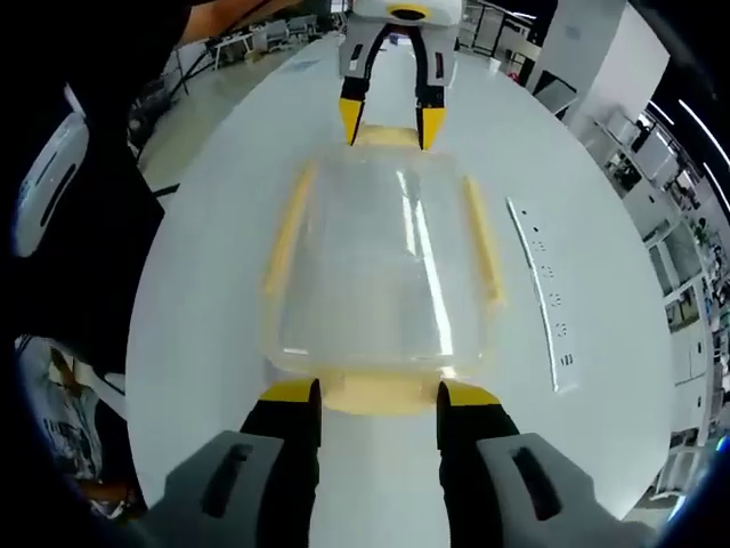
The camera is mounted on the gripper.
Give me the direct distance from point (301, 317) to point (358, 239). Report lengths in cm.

9.6

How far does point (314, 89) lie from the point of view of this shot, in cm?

47.6

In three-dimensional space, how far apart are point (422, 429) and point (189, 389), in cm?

25.4

